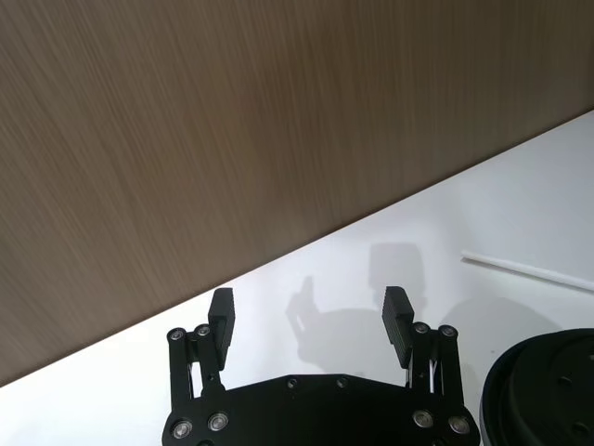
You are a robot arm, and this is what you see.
Estimate the distance from the camera to the spot at pixel 390,78. Roughly is fine. Answer: The spot at pixel 390,78 sits about 16 inches away.
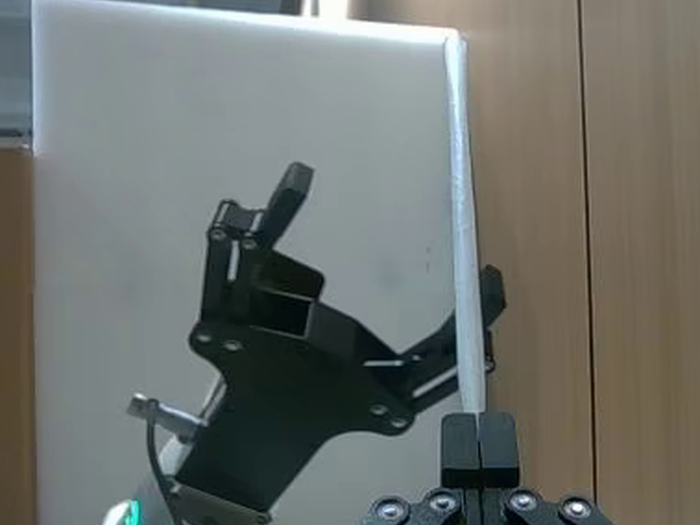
Estimate the distance from the camera to the spot at pixel 274,291. Roughly is fine. Answer: The spot at pixel 274,291 sits about 10 inches away.
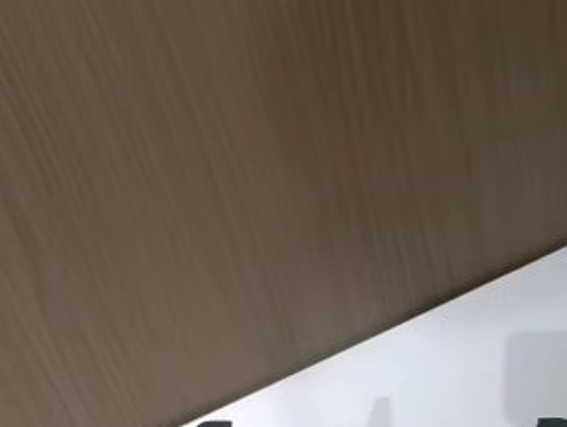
Estimate the distance from the camera to the spot at pixel 4,342. Roughly is fine. Answer: The spot at pixel 4,342 sits about 14 inches away.
